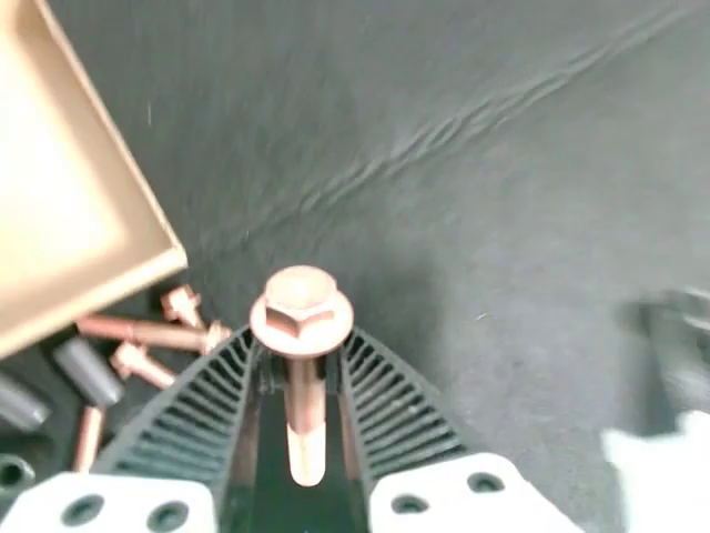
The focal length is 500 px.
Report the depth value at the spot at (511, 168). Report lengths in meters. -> About 0.309 meters.
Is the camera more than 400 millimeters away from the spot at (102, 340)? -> no
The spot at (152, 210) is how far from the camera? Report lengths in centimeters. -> About 24.8 centimeters.
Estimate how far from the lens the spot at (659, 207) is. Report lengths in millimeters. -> Its depth is about 334 millimeters.
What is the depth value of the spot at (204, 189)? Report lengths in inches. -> The camera is 10.3 inches from the spot at (204, 189).
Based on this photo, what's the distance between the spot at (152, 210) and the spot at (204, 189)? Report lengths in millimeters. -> approx 29 millimeters
